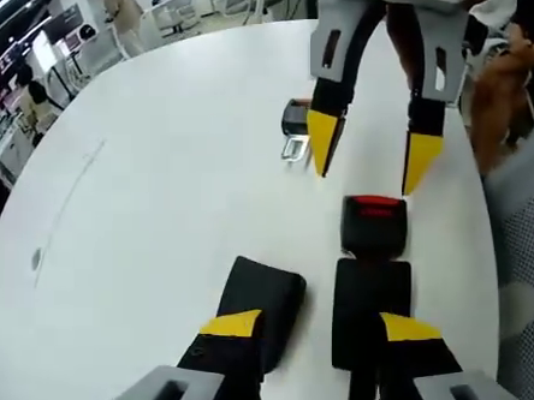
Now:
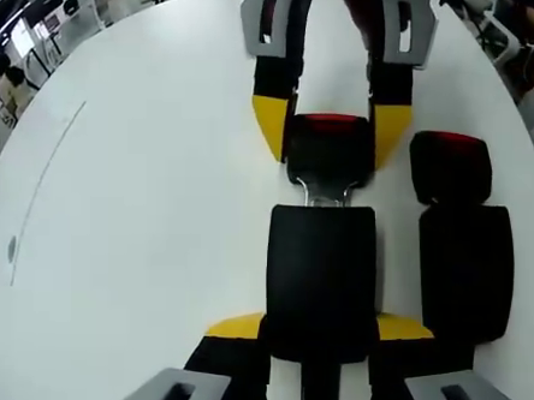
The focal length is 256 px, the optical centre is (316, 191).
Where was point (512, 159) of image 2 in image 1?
[454, 209]
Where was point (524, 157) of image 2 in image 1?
[469, 206]
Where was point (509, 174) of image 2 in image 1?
[445, 224]
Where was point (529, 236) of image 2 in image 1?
[458, 282]
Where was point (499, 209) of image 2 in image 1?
[402, 262]
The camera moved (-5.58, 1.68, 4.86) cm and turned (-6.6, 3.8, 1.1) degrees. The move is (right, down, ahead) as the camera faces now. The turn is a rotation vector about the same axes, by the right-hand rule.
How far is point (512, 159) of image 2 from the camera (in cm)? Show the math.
Same point in image 1: (454, 209)
Lens distortion: too large to triangulate
Estimated depth ≈ 17.1 cm
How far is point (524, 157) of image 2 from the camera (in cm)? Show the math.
Same point in image 1: (469, 206)
Lens distortion: too large to triangulate
Estimated depth ≈ 17.2 cm
